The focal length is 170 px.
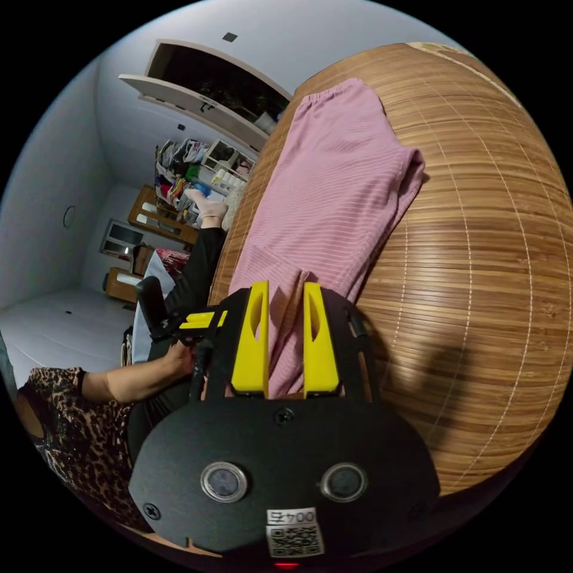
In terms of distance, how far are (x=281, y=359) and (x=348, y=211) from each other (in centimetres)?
18.6

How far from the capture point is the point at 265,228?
11.54 inches

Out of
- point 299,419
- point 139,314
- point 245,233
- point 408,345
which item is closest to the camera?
point 299,419

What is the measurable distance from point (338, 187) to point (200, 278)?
534 mm

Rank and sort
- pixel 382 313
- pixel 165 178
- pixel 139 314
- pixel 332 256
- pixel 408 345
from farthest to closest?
pixel 165 178, pixel 139 314, pixel 332 256, pixel 382 313, pixel 408 345

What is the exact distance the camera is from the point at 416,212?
0.131 metres

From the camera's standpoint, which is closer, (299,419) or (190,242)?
(299,419)

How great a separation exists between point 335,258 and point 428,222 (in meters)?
0.108

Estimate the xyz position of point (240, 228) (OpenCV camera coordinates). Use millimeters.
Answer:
(-130, -172, 433)

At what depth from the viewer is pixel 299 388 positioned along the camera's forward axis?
0.179m

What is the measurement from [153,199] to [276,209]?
15.465ft

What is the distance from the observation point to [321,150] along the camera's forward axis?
244 mm

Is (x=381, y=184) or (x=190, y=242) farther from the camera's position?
(x=190, y=242)

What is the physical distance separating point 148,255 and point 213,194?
258.9 centimetres

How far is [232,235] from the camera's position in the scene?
0.465 metres

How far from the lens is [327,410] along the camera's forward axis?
0.047 m

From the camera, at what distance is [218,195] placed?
88.51 inches

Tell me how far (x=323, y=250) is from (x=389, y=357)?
0.134 m

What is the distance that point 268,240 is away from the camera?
0.900ft

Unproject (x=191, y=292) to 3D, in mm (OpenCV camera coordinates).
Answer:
(-321, 7, 506)

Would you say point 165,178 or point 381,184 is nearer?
point 381,184

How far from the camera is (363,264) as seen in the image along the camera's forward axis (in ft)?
0.497

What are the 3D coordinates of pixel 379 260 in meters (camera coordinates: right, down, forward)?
(0.095, -0.031, 0.156)
